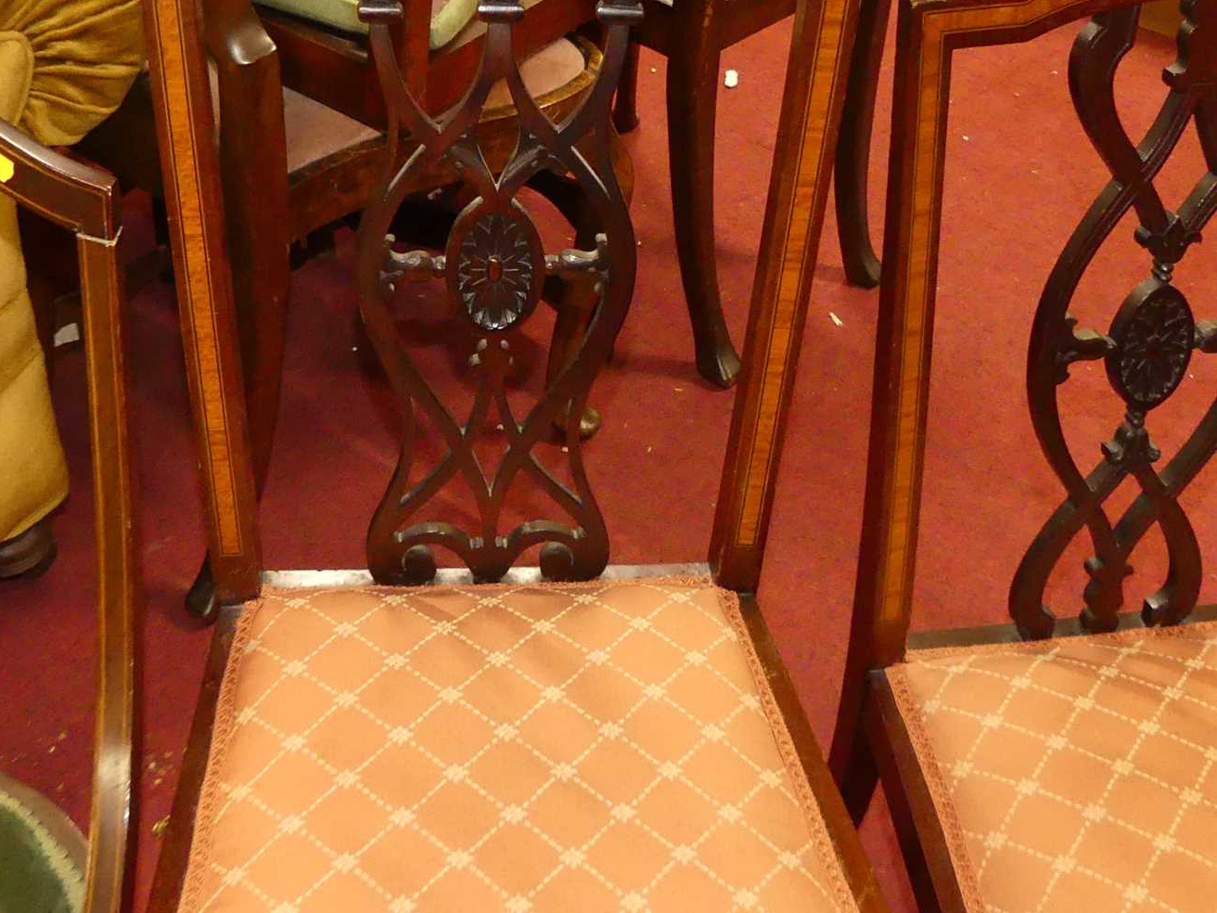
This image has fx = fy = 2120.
the chair leg seen at (697, 199) how wide
(A) 0.08 m
(B) 0.02 m
(C) 0.17 m
(D) 0.04 m
(D) 0.04 m
From the camera's point of view, which is nearer: the chair leg seen at (697, 199) or the scrolled carving seen at (491, 289)?
(A) the chair leg
(B) the scrolled carving
(B) the scrolled carving
Estimate the distance that separates the chair leg seen at (697, 199) and the scrolled carving seen at (491, 289).
(A) 2.75 m
(B) 1.36 m
(C) 5.56 m
(D) 0.67 m
(D) 0.67 m
